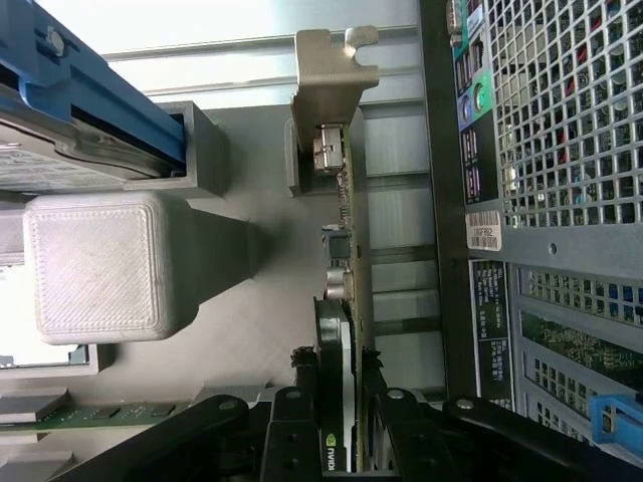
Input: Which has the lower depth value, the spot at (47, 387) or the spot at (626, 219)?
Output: spot at (626, 219)
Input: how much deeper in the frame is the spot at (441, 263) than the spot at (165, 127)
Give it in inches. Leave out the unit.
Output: 1.8
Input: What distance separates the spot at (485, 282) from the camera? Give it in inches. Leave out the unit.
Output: 7.9
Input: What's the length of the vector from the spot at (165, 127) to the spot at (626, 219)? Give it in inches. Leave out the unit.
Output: 6.0
